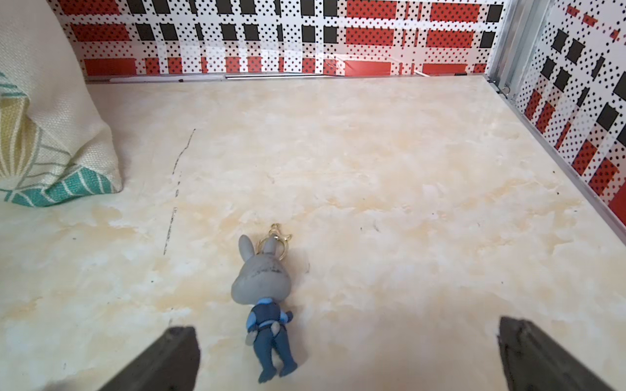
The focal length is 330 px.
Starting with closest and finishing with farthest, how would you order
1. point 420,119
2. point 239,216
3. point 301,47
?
point 239,216, point 420,119, point 301,47

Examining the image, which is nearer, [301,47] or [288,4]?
[288,4]

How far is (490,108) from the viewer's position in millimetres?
376

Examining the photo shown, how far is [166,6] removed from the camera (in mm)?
438

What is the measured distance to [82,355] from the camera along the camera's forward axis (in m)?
0.213

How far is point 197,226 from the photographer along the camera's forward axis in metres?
0.274

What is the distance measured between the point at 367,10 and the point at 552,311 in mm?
388

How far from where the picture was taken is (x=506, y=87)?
465 millimetres

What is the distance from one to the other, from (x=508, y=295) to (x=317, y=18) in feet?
1.280

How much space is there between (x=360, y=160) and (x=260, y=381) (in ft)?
0.645

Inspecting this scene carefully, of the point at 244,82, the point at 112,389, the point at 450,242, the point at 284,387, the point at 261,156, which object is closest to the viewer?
the point at 112,389

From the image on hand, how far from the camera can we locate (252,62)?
48.7cm

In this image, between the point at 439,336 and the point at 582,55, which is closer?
the point at 439,336

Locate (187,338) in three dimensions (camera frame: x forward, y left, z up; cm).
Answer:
(10.1, 3.4, -3.7)

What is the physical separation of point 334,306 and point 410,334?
50mm

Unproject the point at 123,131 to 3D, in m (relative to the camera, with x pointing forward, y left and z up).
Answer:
(0.365, 0.197, 0.065)

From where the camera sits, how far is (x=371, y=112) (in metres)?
0.379

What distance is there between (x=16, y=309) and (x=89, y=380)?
77 millimetres

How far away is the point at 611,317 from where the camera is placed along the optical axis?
204 millimetres

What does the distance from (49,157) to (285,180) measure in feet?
0.579

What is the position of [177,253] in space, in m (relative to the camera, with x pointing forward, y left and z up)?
(0.258, 0.097, -0.038)

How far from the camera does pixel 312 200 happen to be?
287mm

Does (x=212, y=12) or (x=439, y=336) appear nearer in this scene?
(x=439, y=336)
